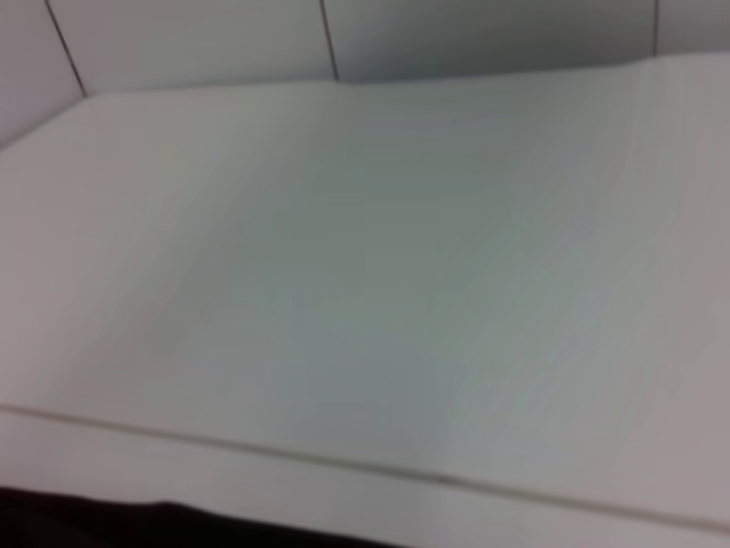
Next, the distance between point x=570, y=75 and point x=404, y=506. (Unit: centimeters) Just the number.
57.1
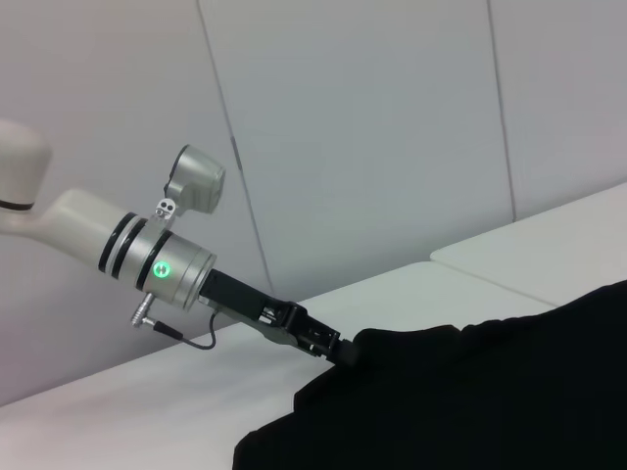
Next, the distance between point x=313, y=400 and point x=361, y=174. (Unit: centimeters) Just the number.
39.1
